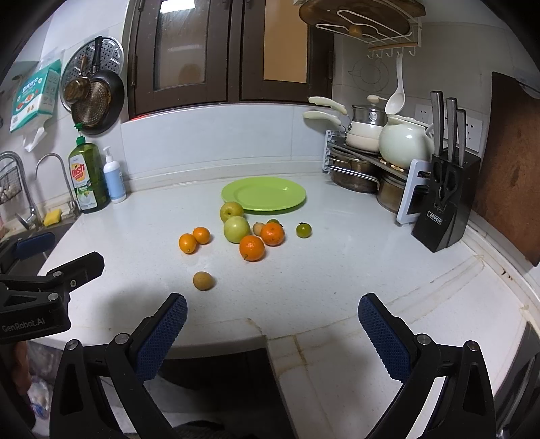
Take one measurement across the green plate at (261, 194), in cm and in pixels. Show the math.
True size ≈ 22.1 cm
Opposite edges: (221, 194), (305, 194)
Size in pixels = 305 - 221 = 84 px
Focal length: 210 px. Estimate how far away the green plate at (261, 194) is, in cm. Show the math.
Distance from the camera = focal length * true size / size in pixels = 210 * 22.1 / 84 = 55.2 cm
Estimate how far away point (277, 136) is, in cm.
66.9
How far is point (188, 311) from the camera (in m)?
0.250
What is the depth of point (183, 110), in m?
0.535
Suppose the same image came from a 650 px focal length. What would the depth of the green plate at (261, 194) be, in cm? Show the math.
Distance from the camera = focal length * true size / size in pixels = 650 * 22.1 / 84 = 171.0 cm
